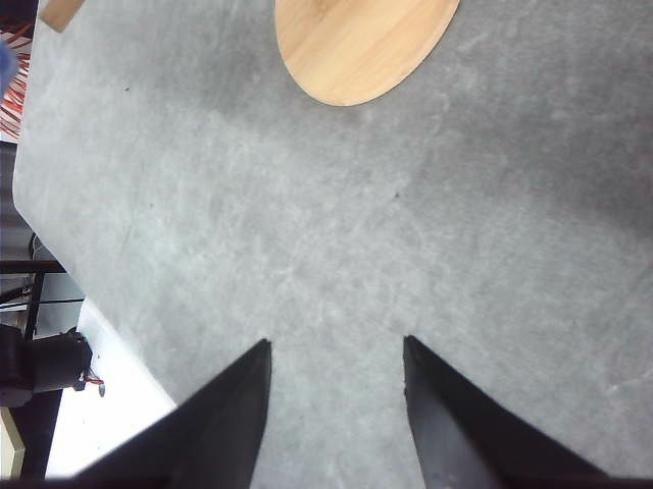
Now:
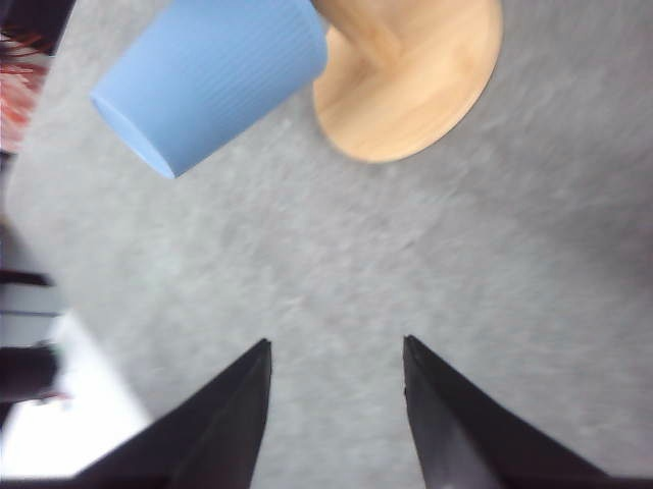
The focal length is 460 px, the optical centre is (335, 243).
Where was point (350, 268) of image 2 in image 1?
[337, 230]
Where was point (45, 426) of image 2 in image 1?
[84, 411]
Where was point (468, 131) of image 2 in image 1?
[446, 57]
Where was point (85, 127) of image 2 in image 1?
[70, 112]
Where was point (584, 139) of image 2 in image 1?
[579, 45]
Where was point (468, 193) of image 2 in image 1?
[453, 129]
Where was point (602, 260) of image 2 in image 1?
[609, 190]
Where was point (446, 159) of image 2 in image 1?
[425, 93]
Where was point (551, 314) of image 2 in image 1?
[555, 259]
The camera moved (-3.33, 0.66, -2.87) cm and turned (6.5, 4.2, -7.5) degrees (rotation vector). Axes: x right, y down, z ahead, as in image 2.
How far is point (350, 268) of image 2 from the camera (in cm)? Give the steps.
Same point in image 1: (337, 230)
Lens distortion: small
Without the rotation = (337, 230) rotated by (-6.5, -4.2, 7.5) degrees = (302, 280)
Disparity in x = 302 - 350 = -48 px
Pixels from centre = 302 - 335 = -33 px
Depth = (focal length · move right - pixels from centre · move ahead) / disparity = (460 · (-3.33) - (-33) · (-2.87)) / (-48) = (-1531.8 - 94.71) / (-48) = -1626.51 / (-48) = 33.9 cm
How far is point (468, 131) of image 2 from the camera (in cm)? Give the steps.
Same point in image 1: (446, 57)
Lens distortion: small
Without the rotation = (446, 57) rotated by (-6.5, -4.2, 7.5) degrees = (426, 130)
Disparity in x = 426 - 468 = -42 px
Pixels from centre = 426 - 335 = 91 px
Depth = (focal length · move right - pixels from centre · move ahead) / disparity = (460 · (-3.33) - 91 · (-2.87)) / (-42) = (-1531.8 - (-261.17)) / (-42) = -1270.63 / (-42) = 30.3 cm
